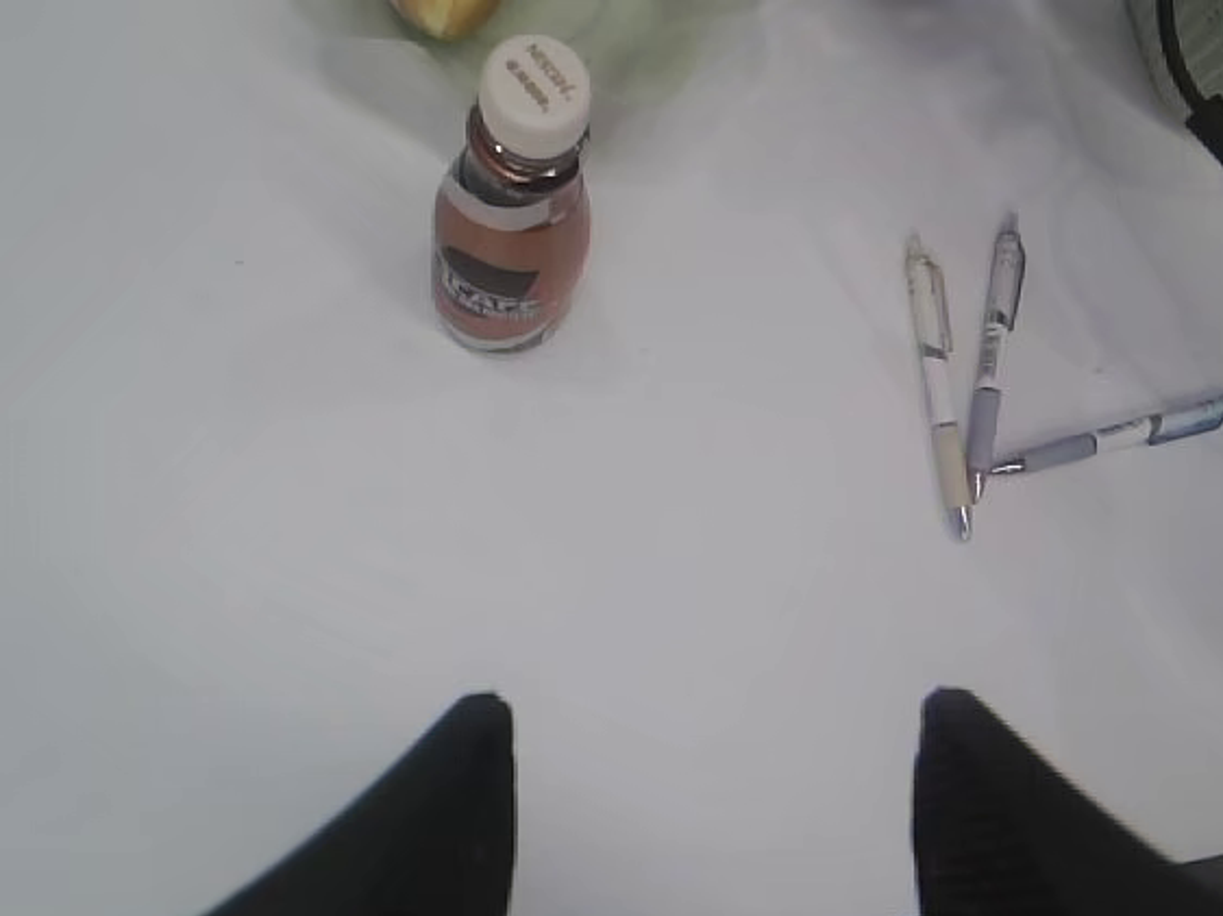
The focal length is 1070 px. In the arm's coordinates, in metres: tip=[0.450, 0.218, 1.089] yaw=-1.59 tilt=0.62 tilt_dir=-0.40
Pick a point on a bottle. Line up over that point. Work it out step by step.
Bottle: at (510, 205)
Where the gripper would land: (496, 727)
Offset right in the picture ~ -0.012 m
Offset up in the picture ~ 0.166 m
Picture right, in the arm's axes = (cos(yaw), sin(yaw)) = (cos(-1.59), sin(-1.59)) = (-0.019, -1.000)
Picture up, in the arm's axes = (-sin(yaw), cos(yaw)) = (1.000, -0.019)
Move = offset right * picture right + offset up * picture up = -0.012 * (-0.019, -1.000) + 0.166 * (1.000, -0.019) = (0.166, 0.009) m
Target = tip + move = (0.450, 0.218) + (0.166, 0.009) = (0.616, 0.227) m
Length of the move = sqrt(0.166**2 + 0.009**2) = 0.166 m
Lined up to begin with (within 0.02 m)? 0.166 >= 0.02, so no
